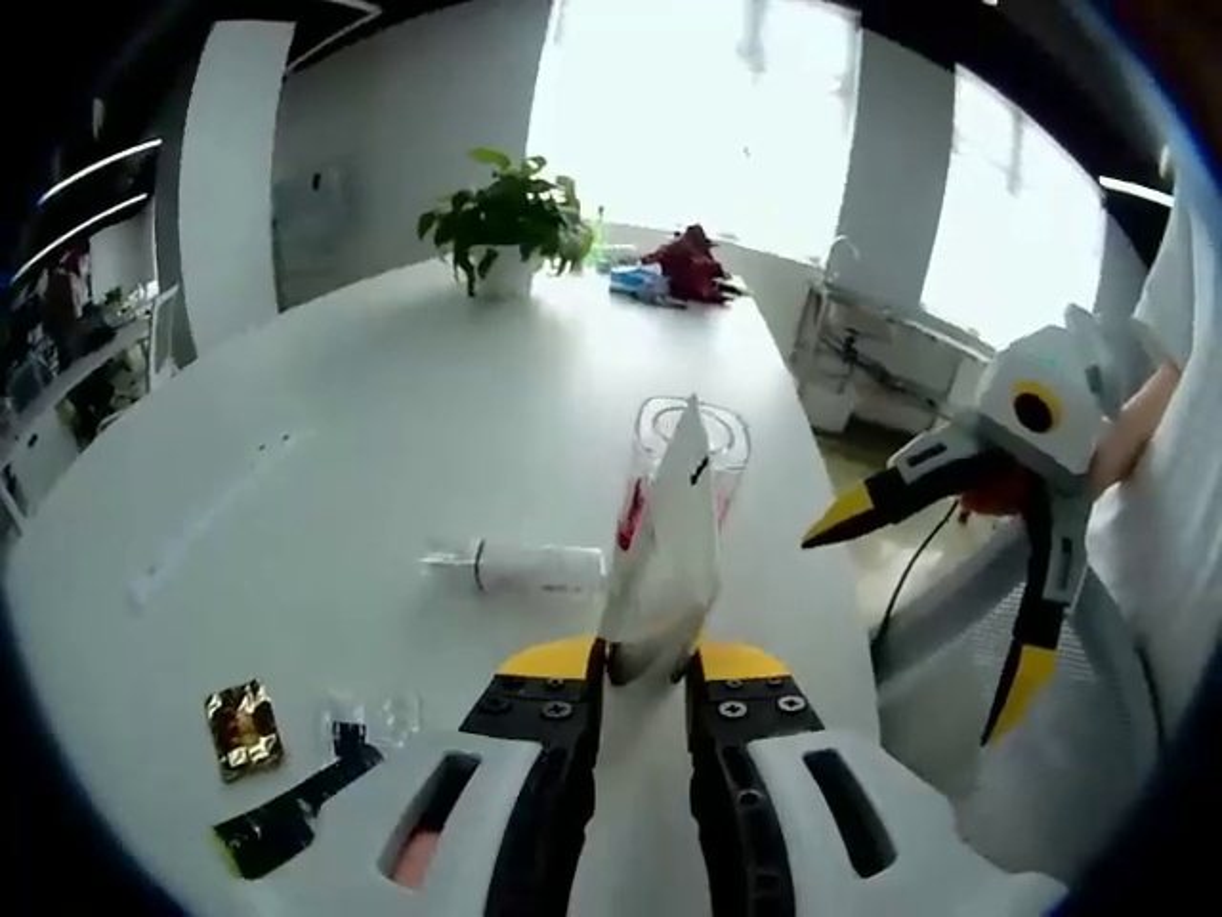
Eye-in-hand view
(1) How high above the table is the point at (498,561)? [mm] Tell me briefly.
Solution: It's 27 mm up.
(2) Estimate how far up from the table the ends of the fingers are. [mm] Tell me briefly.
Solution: The drop is 118 mm.
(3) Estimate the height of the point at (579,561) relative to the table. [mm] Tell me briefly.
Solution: It's 28 mm up.
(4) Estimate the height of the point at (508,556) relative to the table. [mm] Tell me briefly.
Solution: Its height is 28 mm.
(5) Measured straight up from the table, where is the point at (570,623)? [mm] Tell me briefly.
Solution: It's 0 mm up.
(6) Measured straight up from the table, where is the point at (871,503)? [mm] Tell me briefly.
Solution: It's 119 mm up.
